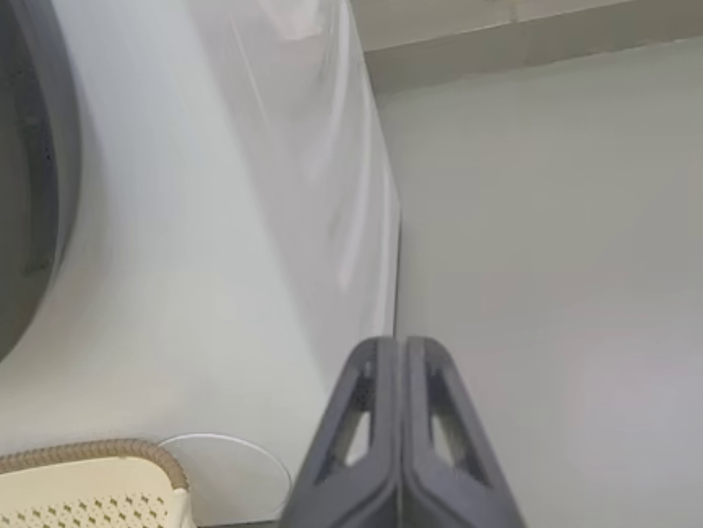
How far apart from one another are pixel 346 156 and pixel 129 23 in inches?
11.31

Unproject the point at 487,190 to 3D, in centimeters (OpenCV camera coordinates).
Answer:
(15.6, -8.4, 91.6)

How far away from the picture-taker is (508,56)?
110.8 centimetres

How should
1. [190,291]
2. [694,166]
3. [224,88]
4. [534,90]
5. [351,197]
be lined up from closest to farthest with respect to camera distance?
[224,88], [190,291], [351,197], [694,166], [534,90]

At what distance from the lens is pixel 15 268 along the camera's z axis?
15.86 inches

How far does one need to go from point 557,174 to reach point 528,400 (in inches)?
13.61

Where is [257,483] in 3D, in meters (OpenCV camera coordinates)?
(-0.067, 0.154, 0.564)

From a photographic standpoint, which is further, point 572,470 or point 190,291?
point 572,470

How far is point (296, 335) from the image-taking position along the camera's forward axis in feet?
1.55

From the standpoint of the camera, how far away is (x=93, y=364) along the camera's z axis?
50.3 centimetres

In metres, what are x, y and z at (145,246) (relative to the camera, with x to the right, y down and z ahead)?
(-0.114, -0.009, 0.440)

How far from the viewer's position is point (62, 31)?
1.188 ft

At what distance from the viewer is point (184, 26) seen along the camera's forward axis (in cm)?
35.8

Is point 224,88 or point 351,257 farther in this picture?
point 351,257

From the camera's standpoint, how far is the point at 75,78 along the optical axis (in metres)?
0.38

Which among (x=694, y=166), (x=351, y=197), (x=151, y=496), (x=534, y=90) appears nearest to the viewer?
(x=151, y=496)

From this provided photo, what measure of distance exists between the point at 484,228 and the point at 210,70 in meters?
0.53

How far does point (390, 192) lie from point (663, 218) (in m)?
0.28

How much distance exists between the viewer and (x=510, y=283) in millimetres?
777

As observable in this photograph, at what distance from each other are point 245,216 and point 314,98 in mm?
163

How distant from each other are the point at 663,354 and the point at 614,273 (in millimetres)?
116

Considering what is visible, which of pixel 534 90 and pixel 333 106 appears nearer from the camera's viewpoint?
pixel 333 106

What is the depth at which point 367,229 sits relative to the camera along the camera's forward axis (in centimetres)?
67.0
